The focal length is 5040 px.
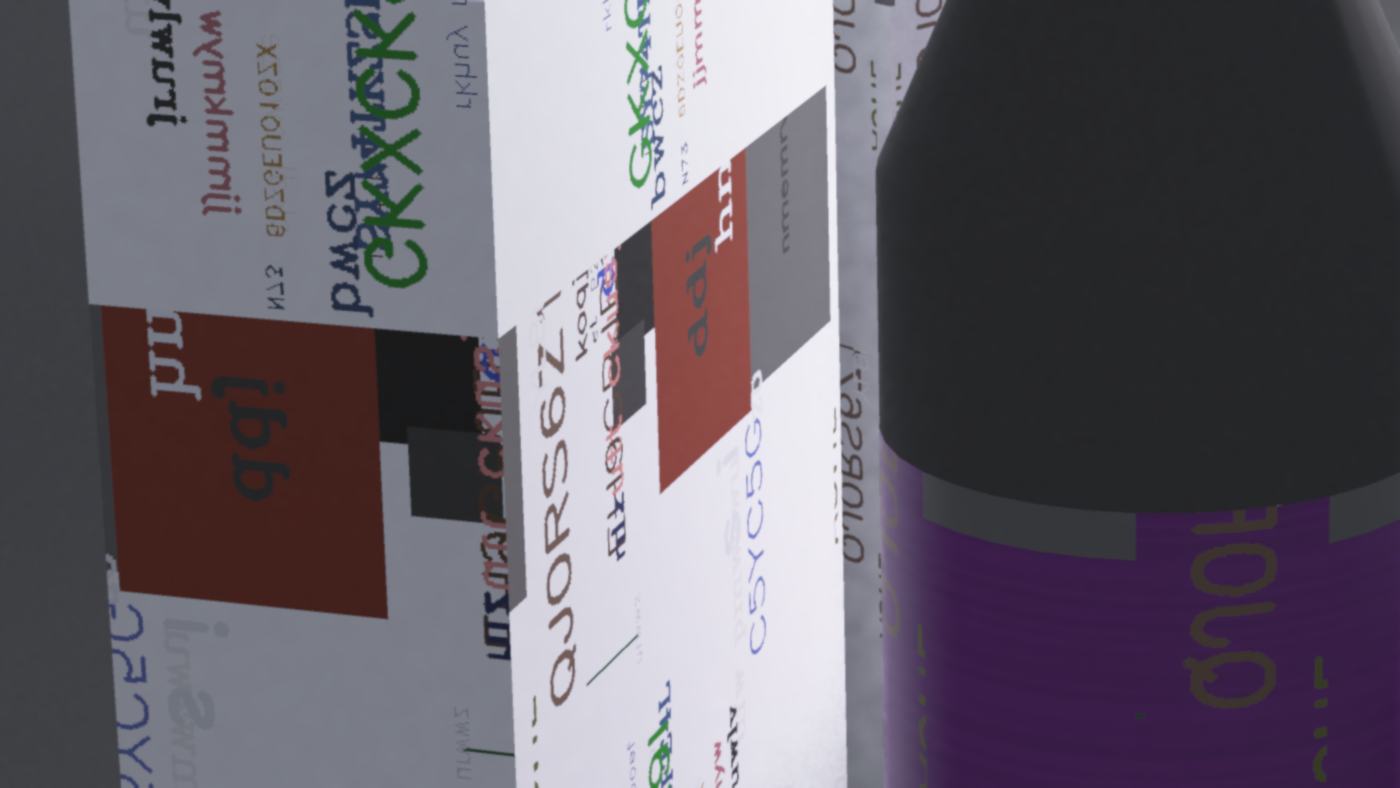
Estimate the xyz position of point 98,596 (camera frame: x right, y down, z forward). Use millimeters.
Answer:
(-127, 43, 1062)

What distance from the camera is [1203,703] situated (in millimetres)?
655

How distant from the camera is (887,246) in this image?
0.67m

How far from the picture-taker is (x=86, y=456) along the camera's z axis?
45.29 inches

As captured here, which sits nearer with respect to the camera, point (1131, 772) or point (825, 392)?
point (1131, 772)

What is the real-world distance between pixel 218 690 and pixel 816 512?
0.14m

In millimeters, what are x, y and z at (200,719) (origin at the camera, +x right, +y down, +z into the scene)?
(-72, 47, 730)

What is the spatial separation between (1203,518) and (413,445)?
0.12 meters

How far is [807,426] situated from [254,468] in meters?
0.14

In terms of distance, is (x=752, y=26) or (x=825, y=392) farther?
(x=825, y=392)

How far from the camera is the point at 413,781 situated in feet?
2.37

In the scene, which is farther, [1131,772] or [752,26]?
[752,26]

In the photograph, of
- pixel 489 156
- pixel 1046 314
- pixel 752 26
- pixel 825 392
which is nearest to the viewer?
pixel 1046 314

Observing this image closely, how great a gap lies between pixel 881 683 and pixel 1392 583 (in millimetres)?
224

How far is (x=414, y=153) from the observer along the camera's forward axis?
69.1 centimetres

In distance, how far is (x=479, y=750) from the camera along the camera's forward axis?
71.6 centimetres

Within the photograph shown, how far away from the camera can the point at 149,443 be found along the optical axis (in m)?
0.72

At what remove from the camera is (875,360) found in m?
0.86

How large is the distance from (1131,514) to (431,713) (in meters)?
0.12

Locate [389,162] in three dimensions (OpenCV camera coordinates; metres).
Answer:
(-0.043, -0.032, 0.692)

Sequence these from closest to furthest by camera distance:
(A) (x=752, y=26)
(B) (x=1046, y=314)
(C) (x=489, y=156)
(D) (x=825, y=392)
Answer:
(B) (x=1046, y=314) → (C) (x=489, y=156) → (A) (x=752, y=26) → (D) (x=825, y=392)

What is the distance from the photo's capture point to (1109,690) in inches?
25.81
